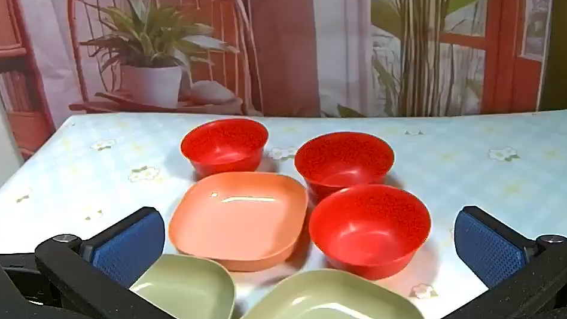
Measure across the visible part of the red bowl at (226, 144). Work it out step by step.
Actual size ≈ 11.4 cm
Edges: (181, 151), (266, 141)
Size in the image = √((266 - 181)² + (151 - 141)²) = 86 px
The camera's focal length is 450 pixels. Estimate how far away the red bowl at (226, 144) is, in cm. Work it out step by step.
Depth = focal length × actual size / size in the image = 450 × 11.4 / 86 = 59.7 cm
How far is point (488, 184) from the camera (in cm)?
51.8
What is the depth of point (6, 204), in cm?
53.4
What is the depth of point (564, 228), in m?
0.428
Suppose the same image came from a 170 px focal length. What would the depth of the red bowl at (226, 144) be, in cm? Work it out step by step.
Depth = focal length × actual size / size in the image = 170 × 11.4 / 86 = 22.5 cm
